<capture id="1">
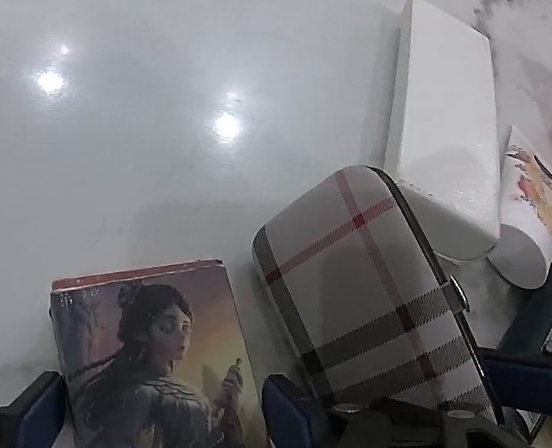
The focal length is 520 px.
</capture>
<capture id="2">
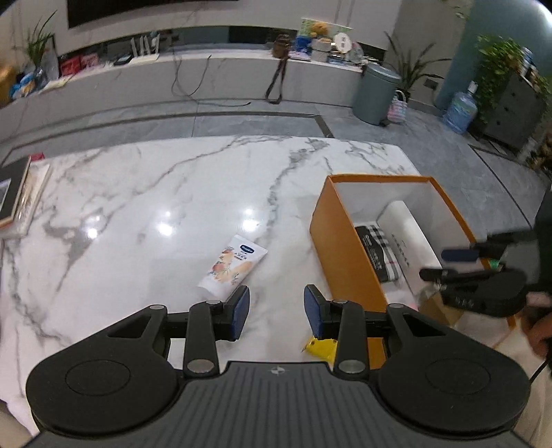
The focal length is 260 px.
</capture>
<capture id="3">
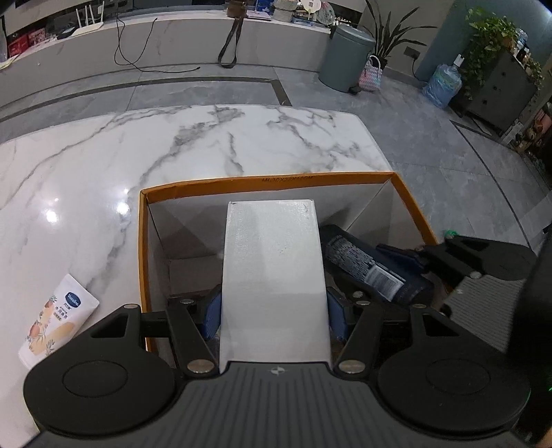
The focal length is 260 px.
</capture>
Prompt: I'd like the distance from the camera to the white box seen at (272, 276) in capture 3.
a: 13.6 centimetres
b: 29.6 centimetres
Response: a

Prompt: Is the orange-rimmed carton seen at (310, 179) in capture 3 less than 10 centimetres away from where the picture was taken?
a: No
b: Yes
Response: a

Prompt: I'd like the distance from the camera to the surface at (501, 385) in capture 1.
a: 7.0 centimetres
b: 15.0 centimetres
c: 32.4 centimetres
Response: b

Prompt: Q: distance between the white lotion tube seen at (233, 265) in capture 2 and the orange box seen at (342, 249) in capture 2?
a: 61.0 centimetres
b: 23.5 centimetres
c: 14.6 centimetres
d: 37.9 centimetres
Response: c

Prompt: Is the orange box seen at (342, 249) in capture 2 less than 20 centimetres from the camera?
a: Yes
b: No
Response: b

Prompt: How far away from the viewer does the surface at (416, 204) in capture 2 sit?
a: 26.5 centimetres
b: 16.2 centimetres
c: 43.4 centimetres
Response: c

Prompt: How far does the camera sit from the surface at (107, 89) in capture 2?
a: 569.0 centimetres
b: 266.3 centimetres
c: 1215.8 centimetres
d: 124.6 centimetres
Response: d

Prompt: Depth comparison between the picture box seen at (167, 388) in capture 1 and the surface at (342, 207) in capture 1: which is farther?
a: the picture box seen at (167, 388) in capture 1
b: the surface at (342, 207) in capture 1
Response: b

